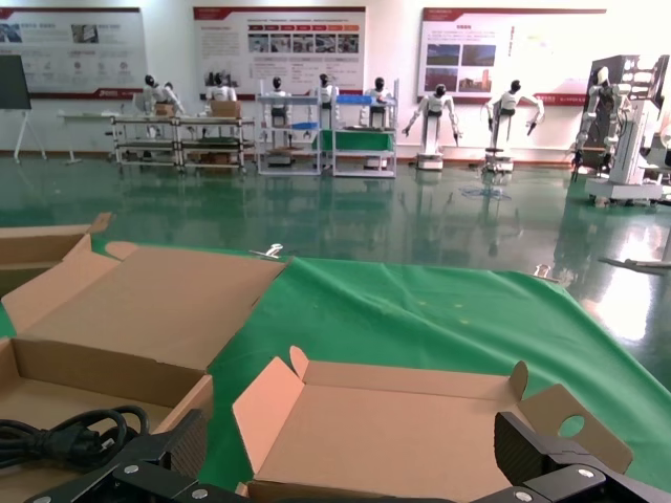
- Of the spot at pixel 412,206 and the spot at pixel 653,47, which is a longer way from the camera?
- The spot at pixel 653,47
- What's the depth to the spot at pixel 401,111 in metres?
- About 5.3 metres
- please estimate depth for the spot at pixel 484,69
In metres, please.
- About 5.0 metres
